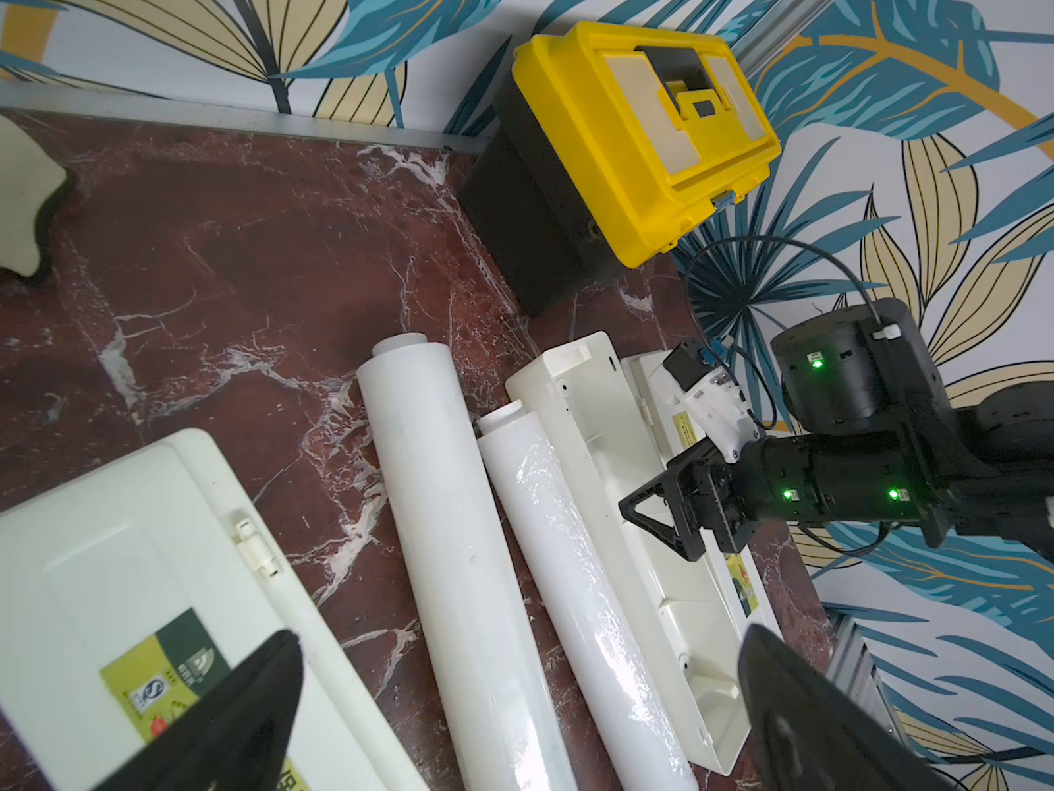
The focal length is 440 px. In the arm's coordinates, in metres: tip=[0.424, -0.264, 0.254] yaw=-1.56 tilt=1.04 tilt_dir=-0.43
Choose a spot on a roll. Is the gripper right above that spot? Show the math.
Roll: pixel (487, 666)
Where the gripper would land: (326, 625)
Offset right in the image ≈ 0.100 m
Offset up in the image ≈ -0.023 m
Image right, in the arm's axes = (cos(yaw), sin(yaw)) = (cos(-1.56), sin(-1.56)) = (0.011, -1.000)
Image up, in the arm's axes = (-sin(yaw), cos(yaw)) = (1.000, 0.011)
Move = offset right × image right + offset up × image up = 0.100 × (0.011, -1.000) + (-0.023) × (1.000, 0.011) = (-0.022, -0.100) m
Target = tip + move = (0.424, -0.264) + (-0.022, -0.100) = (0.402, -0.364) m
Distance to move = √((-0.022)² + (-0.100)²) = 0.102 m
Lined up (within 0.02 m)? 0.102 ≥ 0.02, so no
